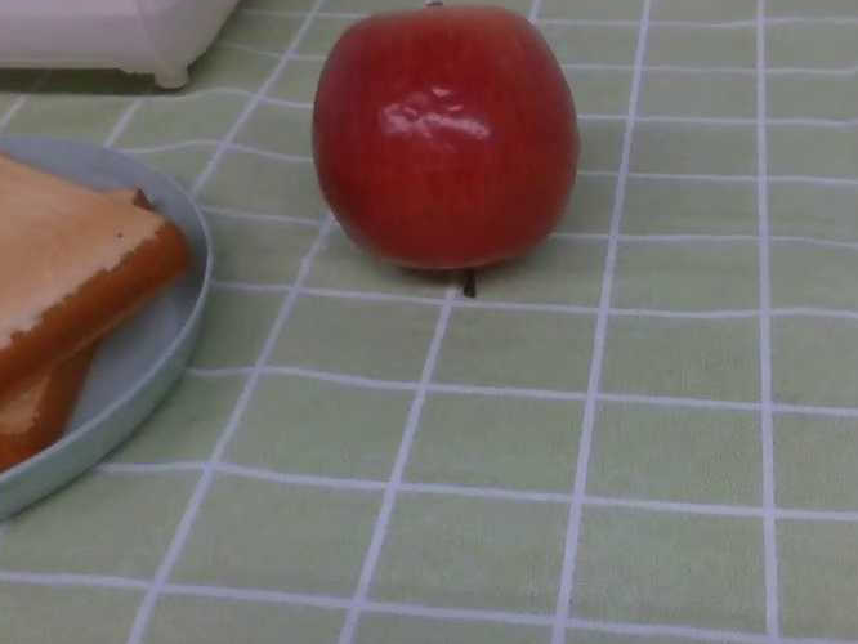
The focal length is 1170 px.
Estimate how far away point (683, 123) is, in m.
0.438
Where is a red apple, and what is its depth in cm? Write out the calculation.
Location: (445, 125)
Edge pixels: (312, 137), (579, 137)
Apparent span = 579 - 312 = 267 px
Actual span ~ 7.7 cm
Distance = focal length * actual span / apparent span = 1170 * 7.7 / 267 = 33.7 cm
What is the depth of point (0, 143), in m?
0.426
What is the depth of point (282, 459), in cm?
31.2
